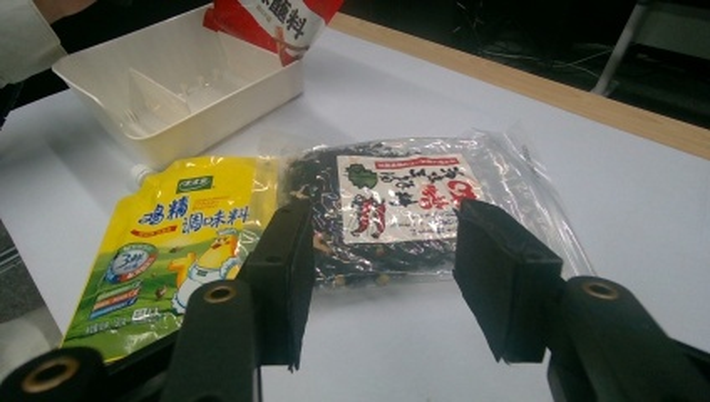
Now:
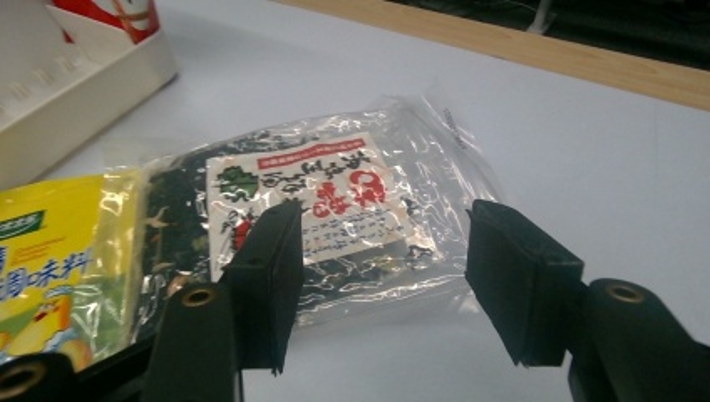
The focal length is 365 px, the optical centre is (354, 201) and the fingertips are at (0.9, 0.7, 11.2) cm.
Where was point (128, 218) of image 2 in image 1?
[273, 190]
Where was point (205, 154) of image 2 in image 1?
[334, 152]
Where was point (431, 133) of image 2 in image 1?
[511, 161]
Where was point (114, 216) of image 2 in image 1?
[264, 187]
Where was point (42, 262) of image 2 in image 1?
[214, 210]
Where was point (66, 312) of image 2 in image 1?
[234, 246]
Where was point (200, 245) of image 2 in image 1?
[333, 214]
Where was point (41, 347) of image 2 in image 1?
[219, 266]
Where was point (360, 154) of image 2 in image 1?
[456, 169]
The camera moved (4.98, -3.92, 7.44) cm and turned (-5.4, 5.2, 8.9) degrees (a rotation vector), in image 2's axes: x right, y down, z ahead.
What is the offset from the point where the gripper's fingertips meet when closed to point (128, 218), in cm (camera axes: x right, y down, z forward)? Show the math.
Match in image 1: (273, 190)
Lens distortion: small
Without the rotation = (273, 190) rotated by (5.4, -5.2, -8.9) degrees = (233, 171)
Shift in x = 233 − 128 = 105 px
Pixels from centre = 233 − 354 = -121 px
Depth = (focal length × move right − pixels from centre × move ahead) / shift = (365 × 4.98 − (-121) × 7.44) / 105 = (1817.7 − (-900.24)) / 105 = 2717.94 / 105 = 25.9 cm
Right of the camera ≈ -16.2 cm
Down from the camera ≈ 1.3 cm
Offset = (right, down, depth) − fingertips = (-16.2, 1.3, 25.9) − (0.9, 0.7, 11.2) = (-17.1, 0.6, 14.7) cm
Would closing now pinch that exact spot? no
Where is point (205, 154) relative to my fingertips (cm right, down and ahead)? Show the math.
Match in image 1: (334, 152)
Lens distortion: small
Without the rotation = (334, 152) rotated by (5.4, -5.2, -8.9) degrees = (290, 122)
Shift in x = 290 − 205 = 85 px
Pixels from centre = 290 − 354 = -64 px
Depth = (focal length × move right − pixels from centre × move ahead) / shift = (365 × 4.98 − (-64) × 7.44) / 85 = (1817.7 − (-476.16)) / 85 = 2293.86 / 85 = 27.0 cm
Right of the camera = (x − centre x) × depth / focal length = (205 − 354) × 27.0 / 365 = -11.0 cm
Down from the camera = (y − centre y) × depth / focal length = (154 − 201) × 27.0 / 365 = -3.5 cm
Offset = (right, down, depth) − fingertips = (-11.0, -3.5, 27.0) − (0.9, 0.7, 11.2) = (-11.9, -4.2, 15.8) cm
Would closing now pinch that exact spot? no
